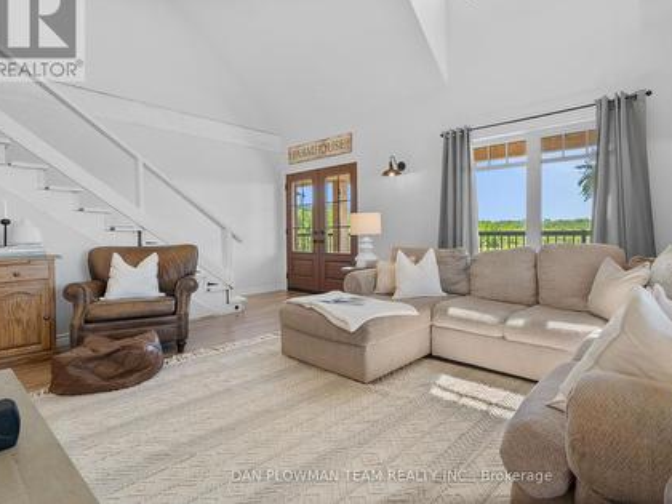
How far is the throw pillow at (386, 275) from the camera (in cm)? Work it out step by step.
Edges: (386, 260), (384, 294)
True size ≈ 32.4 cm
Size in the image = √((386 - 384)² + (294 - 260)²) = 34 px
Focal length ≈ 370 px
Depth = focal length × true size / size in the image = 370 × 32.4 / 34 = 352.6 cm
